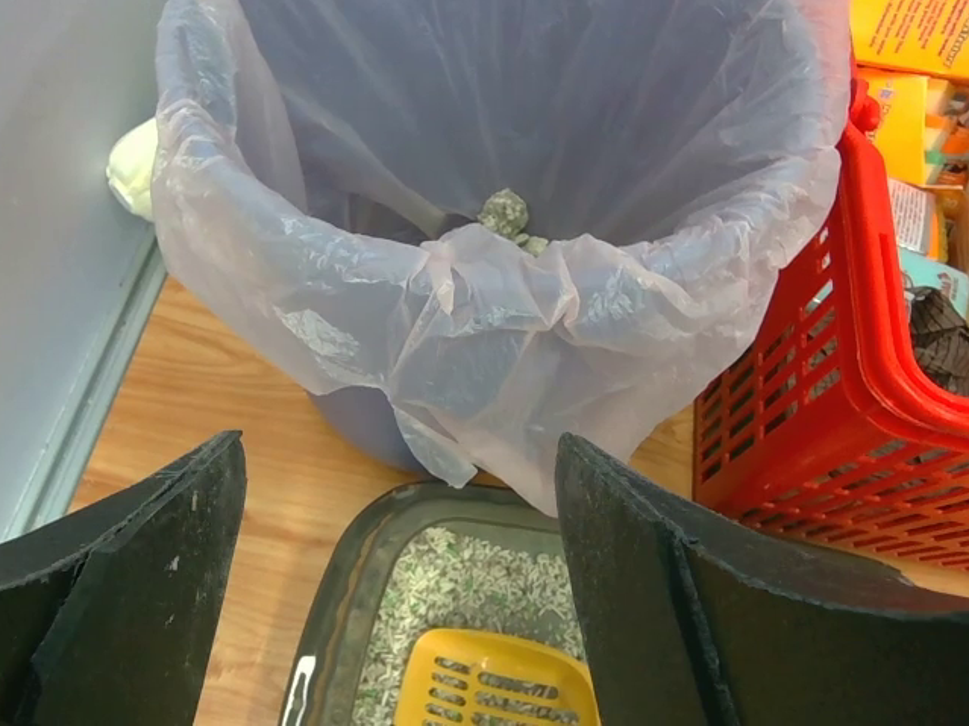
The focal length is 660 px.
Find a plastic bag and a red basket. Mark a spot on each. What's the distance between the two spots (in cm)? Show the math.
Plastic bag: at (649, 112), depth ≈ 33.7 cm
Red basket: at (854, 460), depth ≈ 28.5 cm
Offset across the image ≈ 18.7 cm
Depth offset = 33.7 − 28.5 = 5.2 cm
Straight-line distance = √(offset across the image² + depth offset²) = √(18.7² + 5.2²) = 19.4 cm
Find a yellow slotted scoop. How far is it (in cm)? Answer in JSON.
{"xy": [484, 679], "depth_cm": 37.2}
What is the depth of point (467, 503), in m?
0.416
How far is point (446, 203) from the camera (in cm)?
46.3
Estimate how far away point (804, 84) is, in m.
0.230
